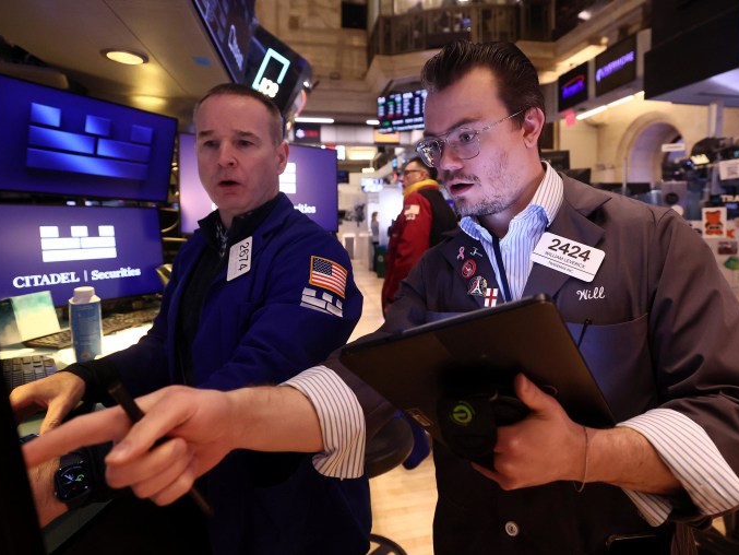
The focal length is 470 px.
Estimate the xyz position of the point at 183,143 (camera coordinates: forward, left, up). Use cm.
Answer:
(260, 103, 74)

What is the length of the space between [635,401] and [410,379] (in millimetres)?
528

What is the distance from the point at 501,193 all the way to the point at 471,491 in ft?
2.23

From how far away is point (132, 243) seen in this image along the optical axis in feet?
7.45

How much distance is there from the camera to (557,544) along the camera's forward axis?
0.91 metres

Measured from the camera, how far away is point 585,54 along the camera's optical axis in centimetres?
918

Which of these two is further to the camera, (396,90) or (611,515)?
(396,90)

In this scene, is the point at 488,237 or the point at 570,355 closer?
the point at 570,355

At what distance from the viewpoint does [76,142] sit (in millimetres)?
2069

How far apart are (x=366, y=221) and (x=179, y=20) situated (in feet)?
35.9

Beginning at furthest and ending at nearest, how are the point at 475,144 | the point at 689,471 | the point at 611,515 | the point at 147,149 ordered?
the point at 147,149 > the point at 475,144 > the point at 611,515 > the point at 689,471

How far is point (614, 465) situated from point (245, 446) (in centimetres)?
53

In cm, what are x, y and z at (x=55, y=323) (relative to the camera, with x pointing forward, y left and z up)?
(183, 123, -18)

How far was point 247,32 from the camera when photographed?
9.52 ft

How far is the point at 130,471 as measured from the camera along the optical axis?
46 cm

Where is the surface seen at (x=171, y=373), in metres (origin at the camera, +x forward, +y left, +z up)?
(1.30, 0.55, -0.26)

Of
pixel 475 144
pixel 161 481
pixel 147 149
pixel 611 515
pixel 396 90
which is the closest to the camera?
pixel 161 481

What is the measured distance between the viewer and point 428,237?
360 cm

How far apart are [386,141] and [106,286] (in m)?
10.4

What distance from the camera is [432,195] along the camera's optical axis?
12.3 ft

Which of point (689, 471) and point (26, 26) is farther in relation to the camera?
point (26, 26)

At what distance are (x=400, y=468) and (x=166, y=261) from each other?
1.90 metres

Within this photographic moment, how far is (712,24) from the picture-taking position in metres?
3.71
